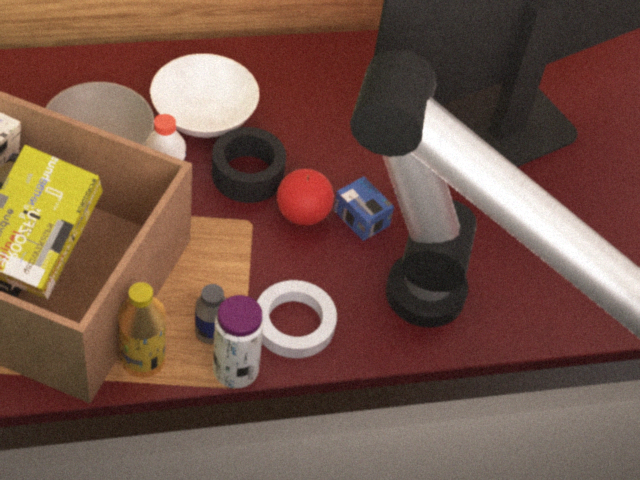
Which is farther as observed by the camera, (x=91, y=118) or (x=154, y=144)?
(x=91, y=118)

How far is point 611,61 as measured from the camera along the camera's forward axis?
2082 millimetres

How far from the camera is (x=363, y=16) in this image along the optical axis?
6.902 ft

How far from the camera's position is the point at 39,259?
153.2 centimetres

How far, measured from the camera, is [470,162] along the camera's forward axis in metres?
1.434

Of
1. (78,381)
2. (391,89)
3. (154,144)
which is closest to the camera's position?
(391,89)

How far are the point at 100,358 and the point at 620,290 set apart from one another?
25.91 inches

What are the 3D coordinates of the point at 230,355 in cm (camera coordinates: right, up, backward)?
(-11.5, -14.8, -154.7)

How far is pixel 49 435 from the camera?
2444 millimetres

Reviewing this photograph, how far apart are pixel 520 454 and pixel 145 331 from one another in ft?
1.816

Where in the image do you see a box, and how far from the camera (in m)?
(42, 218), 1.548 m

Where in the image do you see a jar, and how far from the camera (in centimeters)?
[237, 341], 151.9 centimeters

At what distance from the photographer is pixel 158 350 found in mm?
1577

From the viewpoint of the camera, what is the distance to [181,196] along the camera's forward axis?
5.361ft

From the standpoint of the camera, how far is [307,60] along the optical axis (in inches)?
79.16

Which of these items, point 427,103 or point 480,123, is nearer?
point 427,103

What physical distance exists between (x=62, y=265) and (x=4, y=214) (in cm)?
10.0

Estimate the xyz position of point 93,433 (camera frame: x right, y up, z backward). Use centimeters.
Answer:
(-46.1, -39.4, -245.6)

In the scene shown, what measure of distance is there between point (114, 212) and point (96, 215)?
0.089 feet
